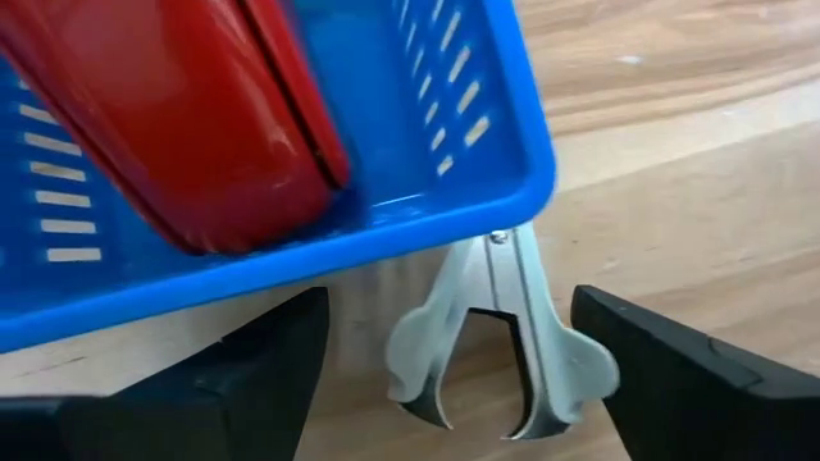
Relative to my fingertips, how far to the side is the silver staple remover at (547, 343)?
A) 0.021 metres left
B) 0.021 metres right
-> B) 0.021 metres right
